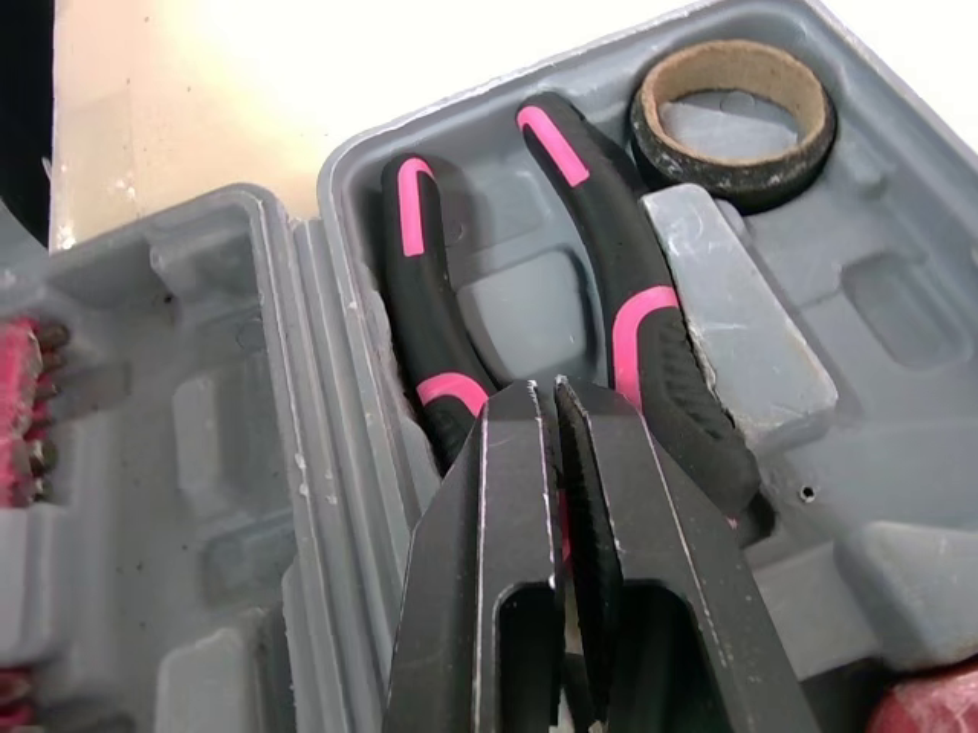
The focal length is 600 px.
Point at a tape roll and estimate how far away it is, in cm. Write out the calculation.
Pixel: (734, 176)
Opposite edges: (642, 83), (827, 154)
Apparent size = √((827 − 642)² + (154 − 83)²) = 198 px
True size ≈ 4.0 cm
Distance from the camera = focal length × true size / apparent size = 600 × 4.0 / 198 = 12.1 cm
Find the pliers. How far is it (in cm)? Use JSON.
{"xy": [595, 231], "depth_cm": 11.6}
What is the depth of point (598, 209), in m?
0.12
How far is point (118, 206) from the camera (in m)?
0.17
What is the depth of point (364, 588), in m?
0.09
